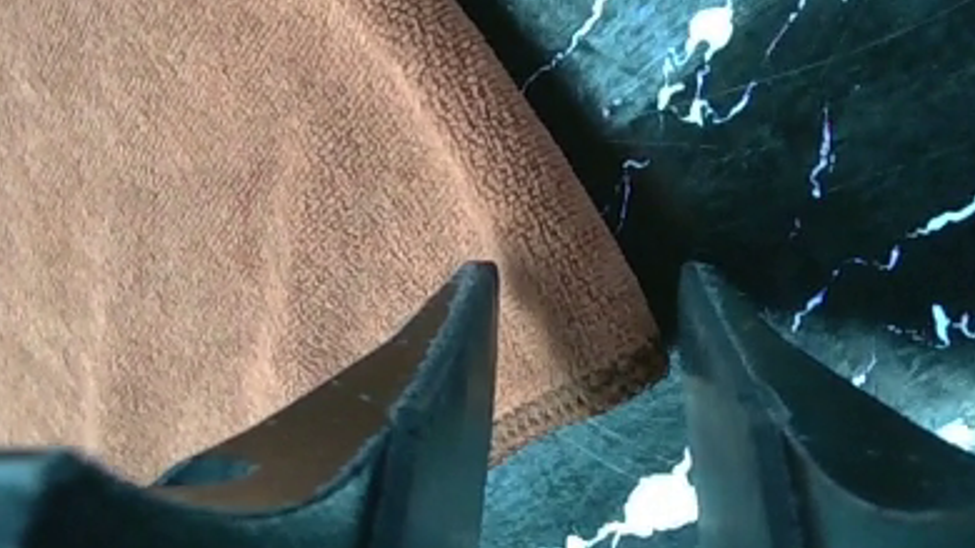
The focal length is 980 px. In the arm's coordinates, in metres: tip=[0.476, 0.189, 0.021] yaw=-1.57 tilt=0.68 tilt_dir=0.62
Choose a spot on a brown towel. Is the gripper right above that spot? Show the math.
Brown towel: at (151, 131)
Spot straight below the gripper: (588, 281)
Offset right in the image: about -0.105 m
Offset up in the image: about 0.007 m
Image right, in the arm's axes = (cos(yaw), sin(yaw)) = (cos(-1.57), sin(-1.57)) = (0.001, -1.000)
Image up, in the arm's axes = (-sin(yaw), cos(yaw)) = (1.000, 0.001)
Move = offset right * image right + offset up * image up = -0.105 * (0.001, -1.000) + 0.007 * (1.000, 0.001) = (0.007, 0.105) m
Target = tip + move = (0.476, 0.189) + (0.007, 0.105) = (0.483, 0.294) m
Distance to move = sqrt(0.007^2 + 0.105^2) = 0.105 m
Lined up (within 0.02 m)? 0.105 >= 0.02, so no
